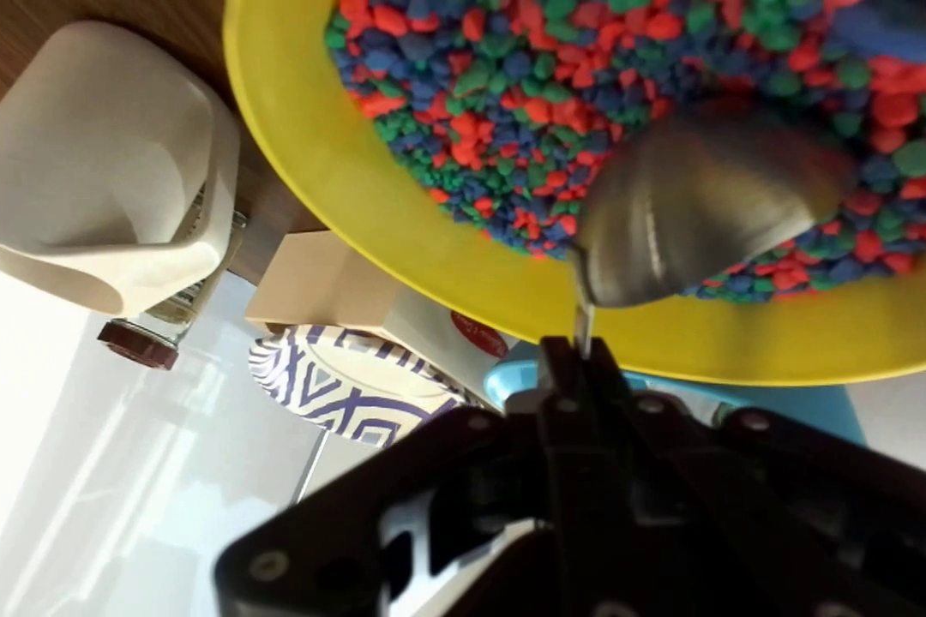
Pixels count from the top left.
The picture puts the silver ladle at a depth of 12.8 centimeters.
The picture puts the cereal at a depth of 17.8 centimeters.
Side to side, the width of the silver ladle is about 3.4 centimeters.
